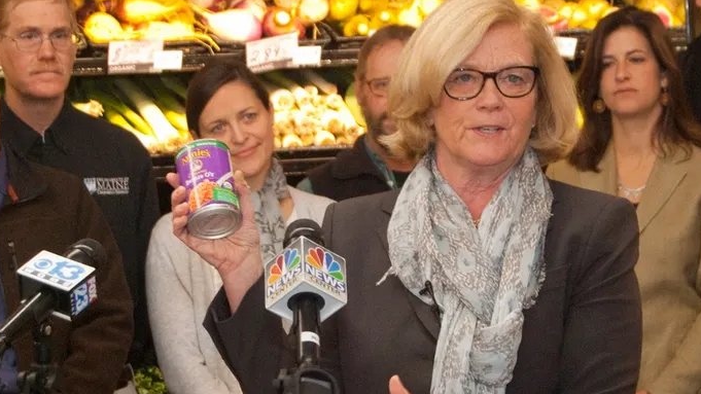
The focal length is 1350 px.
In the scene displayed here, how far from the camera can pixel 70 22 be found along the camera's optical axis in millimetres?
4048

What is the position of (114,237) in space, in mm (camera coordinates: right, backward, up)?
(-701, -4017, -119)

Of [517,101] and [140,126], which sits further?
[140,126]

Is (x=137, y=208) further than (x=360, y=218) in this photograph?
Yes

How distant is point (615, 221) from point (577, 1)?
9.55ft

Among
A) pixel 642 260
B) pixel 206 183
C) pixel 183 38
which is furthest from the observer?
pixel 183 38

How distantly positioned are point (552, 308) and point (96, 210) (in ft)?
5.37

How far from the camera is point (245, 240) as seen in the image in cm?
228

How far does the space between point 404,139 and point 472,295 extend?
0.33m

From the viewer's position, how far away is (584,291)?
236cm

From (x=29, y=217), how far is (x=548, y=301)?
1.64m

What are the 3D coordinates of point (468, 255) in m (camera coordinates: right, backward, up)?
(0.21, -2.40, -0.10)

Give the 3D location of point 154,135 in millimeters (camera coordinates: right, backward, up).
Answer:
(-714, -4940, 225)

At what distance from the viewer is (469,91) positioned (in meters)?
2.37

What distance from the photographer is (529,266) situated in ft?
7.66

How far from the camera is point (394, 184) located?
170 inches

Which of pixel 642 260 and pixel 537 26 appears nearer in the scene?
pixel 537 26

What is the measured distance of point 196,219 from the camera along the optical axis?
221 centimetres

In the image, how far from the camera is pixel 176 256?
376 centimetres

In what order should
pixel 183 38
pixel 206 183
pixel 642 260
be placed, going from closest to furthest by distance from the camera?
pixel 206 183, pixel 642 260, pixel 183 38

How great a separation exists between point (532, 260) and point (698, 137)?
5.84 ft

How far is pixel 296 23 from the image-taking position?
196 inches

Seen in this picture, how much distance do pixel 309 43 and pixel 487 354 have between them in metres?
2.72
